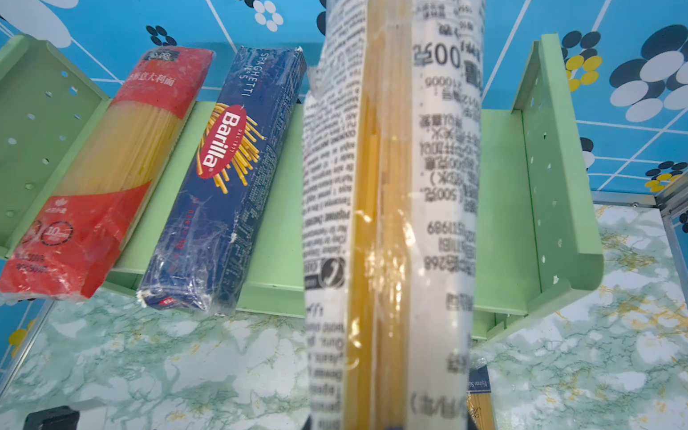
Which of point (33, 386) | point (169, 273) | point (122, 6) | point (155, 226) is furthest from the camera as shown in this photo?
point (33, 386)

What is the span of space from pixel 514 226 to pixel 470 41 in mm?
202

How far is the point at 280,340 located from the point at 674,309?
24.95 inches

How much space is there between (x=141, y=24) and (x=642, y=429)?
881 mm

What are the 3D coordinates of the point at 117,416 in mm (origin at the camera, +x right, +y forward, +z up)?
(-352, 518, -299)

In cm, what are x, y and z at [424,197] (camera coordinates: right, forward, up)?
(1.9, 6.7, 0.4)

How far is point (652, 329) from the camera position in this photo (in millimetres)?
396

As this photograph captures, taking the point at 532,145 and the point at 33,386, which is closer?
the point at 532,145

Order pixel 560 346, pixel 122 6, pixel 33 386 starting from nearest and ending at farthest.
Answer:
1. pixel 560 346
2. pixel 122 6
3. pixel 33 386

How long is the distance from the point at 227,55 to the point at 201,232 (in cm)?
34.4

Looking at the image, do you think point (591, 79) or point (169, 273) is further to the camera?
point (591, 79)

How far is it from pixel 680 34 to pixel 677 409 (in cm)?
46.2

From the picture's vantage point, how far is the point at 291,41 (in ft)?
1.428

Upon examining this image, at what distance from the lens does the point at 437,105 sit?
2.92 inches

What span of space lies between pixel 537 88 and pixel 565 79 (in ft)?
0.207

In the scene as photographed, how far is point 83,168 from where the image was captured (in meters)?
0.311

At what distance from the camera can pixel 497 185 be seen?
25.9 centimetres

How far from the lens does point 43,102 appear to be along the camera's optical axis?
0.366 meters

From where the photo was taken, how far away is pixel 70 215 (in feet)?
0.934

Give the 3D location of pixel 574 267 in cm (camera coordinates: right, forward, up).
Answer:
(12.9, 15.1, -2.7)

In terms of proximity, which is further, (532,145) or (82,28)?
(82,28)

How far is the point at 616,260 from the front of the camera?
1.470 feet

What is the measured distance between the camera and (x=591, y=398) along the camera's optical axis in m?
0.380
